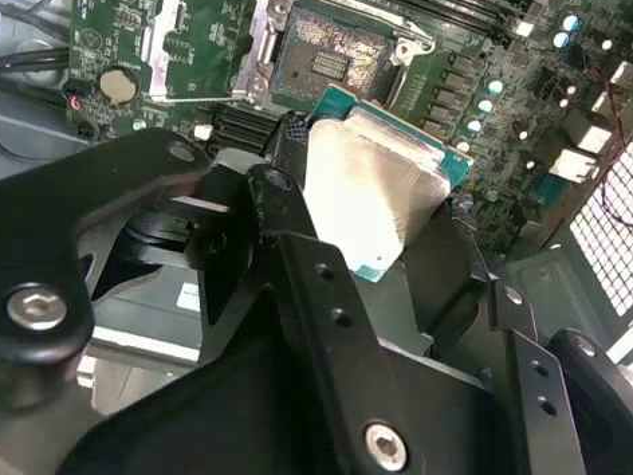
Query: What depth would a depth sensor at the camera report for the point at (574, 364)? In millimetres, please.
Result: 105 millimeters
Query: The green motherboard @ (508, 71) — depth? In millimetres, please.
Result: 295 millimeters
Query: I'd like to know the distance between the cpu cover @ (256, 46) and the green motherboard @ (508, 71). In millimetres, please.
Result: 142 millimeters
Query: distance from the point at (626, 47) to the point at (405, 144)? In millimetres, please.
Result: 217 millimeters
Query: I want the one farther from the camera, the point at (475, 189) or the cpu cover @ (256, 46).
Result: the point at (475, 189)
